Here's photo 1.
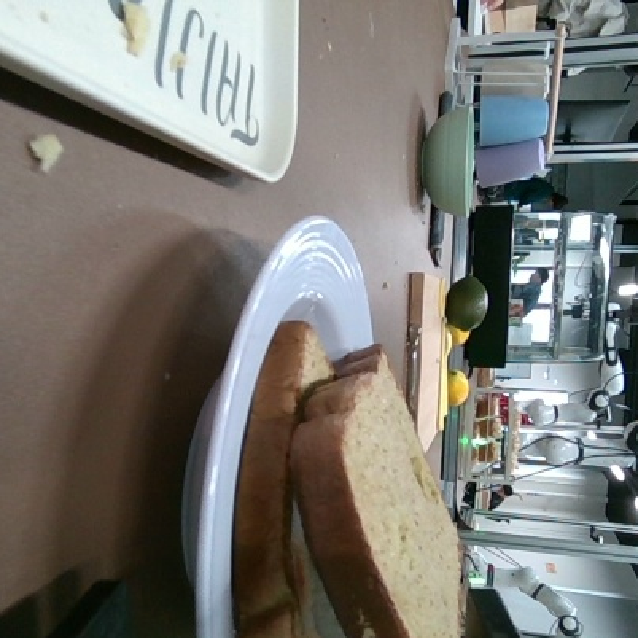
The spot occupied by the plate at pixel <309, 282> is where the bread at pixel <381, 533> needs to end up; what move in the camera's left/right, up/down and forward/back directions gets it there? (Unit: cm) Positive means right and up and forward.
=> (-2.4, 8.7, 4.1)
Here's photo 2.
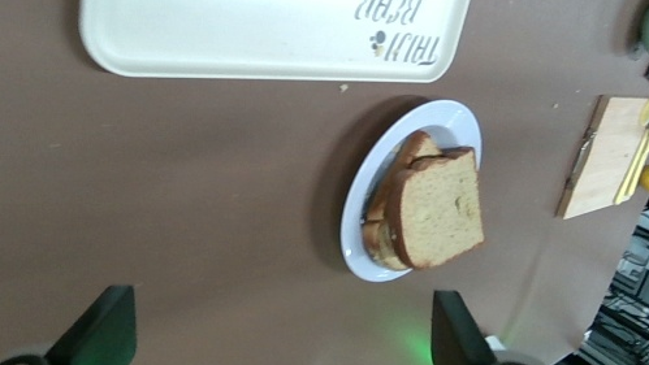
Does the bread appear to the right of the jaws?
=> Yes
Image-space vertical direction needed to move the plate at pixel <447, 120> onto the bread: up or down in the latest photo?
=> down
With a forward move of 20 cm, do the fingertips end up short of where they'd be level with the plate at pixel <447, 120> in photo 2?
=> Yes
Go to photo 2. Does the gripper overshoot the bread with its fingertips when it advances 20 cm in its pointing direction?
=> No
